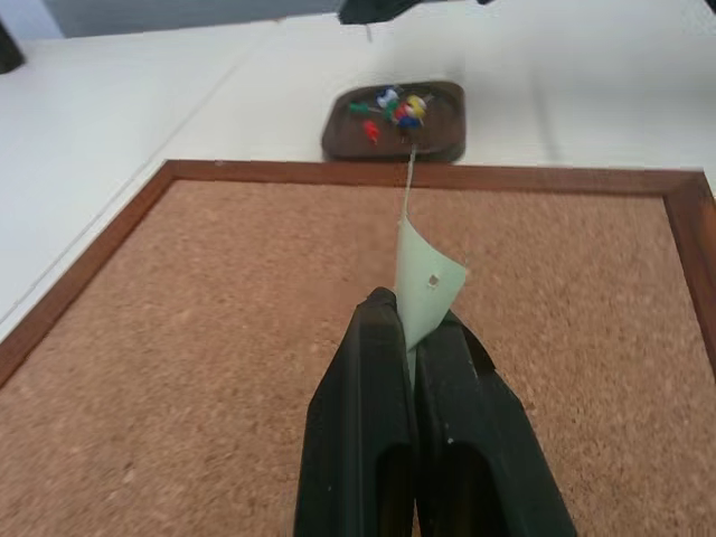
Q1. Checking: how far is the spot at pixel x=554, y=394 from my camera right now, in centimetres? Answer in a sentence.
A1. In camera coordinates, the spot at pixel x=554, y=394 has a depth of 14.3cm.

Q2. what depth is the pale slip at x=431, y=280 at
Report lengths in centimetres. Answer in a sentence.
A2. The distance from the camera to the pale slip at x=431, y=280 is 8.3cm.

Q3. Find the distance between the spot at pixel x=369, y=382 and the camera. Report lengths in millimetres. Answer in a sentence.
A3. Along the camera's viewing axis, the spot at pixel x=369, y=382 is 63mm out.

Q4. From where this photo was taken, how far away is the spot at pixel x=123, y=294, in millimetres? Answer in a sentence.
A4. From where the picture was taken, the spot at pixel x=123, y=294 is about 209mm away.

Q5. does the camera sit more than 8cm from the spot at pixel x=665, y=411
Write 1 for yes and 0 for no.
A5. 1

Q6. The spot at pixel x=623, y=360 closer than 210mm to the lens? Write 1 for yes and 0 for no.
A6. 1

